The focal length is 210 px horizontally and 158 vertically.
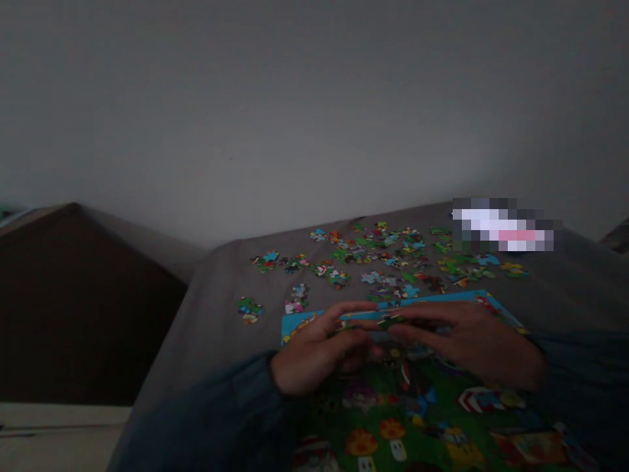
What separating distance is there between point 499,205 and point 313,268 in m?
0.515

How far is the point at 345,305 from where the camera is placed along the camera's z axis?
0.240 m

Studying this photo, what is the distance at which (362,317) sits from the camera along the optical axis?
0.300 m

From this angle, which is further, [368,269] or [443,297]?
[368,269]

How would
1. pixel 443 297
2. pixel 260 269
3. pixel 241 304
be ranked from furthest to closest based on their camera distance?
pixel 260 269, pixel 241 304, pixel 443 297

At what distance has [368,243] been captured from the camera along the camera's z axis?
435 millimetres

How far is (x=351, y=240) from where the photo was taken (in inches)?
17.74

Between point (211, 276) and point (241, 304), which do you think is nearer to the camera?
point (241, 304)

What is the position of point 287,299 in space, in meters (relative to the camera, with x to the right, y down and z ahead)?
(-0.046, 0.141, 0.350)

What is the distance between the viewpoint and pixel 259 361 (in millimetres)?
197

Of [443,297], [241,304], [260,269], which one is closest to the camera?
[443,297]

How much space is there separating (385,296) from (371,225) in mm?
222

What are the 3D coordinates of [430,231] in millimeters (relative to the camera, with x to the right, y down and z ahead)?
(233, -13, 429)

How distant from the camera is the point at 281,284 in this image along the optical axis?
37.8 cm

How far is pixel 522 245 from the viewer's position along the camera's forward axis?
0.379 meters

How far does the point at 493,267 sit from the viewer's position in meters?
0.335

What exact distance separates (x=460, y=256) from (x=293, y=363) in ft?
1.107

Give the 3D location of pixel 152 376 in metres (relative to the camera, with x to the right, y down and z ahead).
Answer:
(-0.222, 0.255, 0.280)

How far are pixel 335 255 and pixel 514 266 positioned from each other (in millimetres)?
280

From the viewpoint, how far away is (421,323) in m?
0.240

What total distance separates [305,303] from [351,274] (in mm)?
104

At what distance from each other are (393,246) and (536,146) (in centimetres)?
50.4
